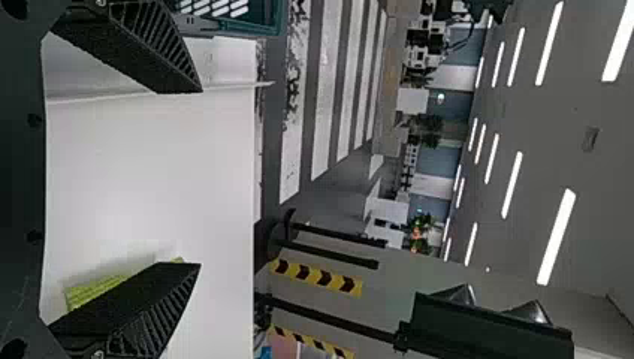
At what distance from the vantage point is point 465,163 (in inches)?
491.53

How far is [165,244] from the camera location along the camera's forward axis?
19.44 inches

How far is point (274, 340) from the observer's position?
3002 millimetres

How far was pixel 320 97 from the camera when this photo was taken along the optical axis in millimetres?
3257

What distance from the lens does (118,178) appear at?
397 millimetres

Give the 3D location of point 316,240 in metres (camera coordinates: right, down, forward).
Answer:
(-0.009, 0.627, 3.276)

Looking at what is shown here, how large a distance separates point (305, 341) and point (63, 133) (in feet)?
9.41

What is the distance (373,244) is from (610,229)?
2024mm

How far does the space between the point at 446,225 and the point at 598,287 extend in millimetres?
11876

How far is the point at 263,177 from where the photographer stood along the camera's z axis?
7.903 ft

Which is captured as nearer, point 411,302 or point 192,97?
point 192,97

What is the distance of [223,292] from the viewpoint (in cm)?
67.5

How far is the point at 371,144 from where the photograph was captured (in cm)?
653.8

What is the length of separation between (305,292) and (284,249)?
16.62 inches

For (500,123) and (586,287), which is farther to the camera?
(500,123)

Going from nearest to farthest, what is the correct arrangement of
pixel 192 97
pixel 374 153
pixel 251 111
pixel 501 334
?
pixel 192 97 → pixel 251 111 → pixel 501 334 → pixel 374 153

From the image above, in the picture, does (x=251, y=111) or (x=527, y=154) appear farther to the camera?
(x=527, y=154)

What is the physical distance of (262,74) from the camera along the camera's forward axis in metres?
2.11

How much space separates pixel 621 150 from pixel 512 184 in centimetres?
312.9

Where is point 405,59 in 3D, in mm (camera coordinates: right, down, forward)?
(2331, -3127, 8492)

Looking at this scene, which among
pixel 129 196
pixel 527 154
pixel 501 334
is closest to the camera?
pixel 129 196

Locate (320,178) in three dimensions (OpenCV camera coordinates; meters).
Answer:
(0.041, 0.009, 3.748)

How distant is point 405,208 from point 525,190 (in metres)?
2.88
